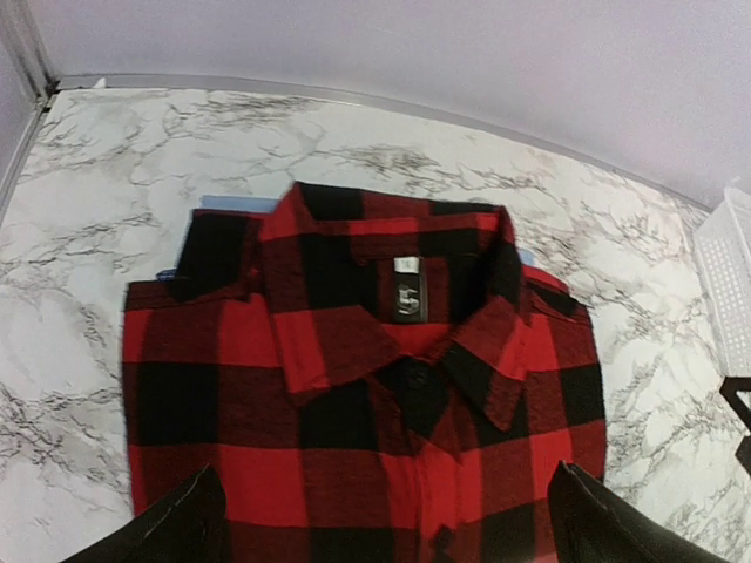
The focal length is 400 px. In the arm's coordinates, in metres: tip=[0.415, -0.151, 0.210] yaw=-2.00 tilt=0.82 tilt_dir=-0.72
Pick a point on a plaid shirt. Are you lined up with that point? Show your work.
Plaid shirt: pixel (364, 436)
Going straight down, the gripper lands at: (335, 466)
Gap right in the picture ≈ 0.013 m
Gap up in the picture ≈ 0.014 m
Picture right, in the arm's axes = (cos(yaw), sin(yaw)) = (cos(-2.00), sin(-2.00)) = (-0.416, -0.909)
Picture up, in the arm's axes = (-sin(yaw), cos(yaw)) = (0.909, -0.416)
Move = gap right × picture right + gap up × picture up = 0.013 × (-0.416, -0.909) + 0.014 × (0.909, -0.416) = (0.007, -0.018) m
New position = tip + move = (0.415, -0.151) + (0.007, -0.018) = (0.422, -0.169) m
Length of the move = √(0.007² + (-0.018)²) = 0.019 m
Lined up (within 0.02 m)? 0.019 < 0.02, so yes
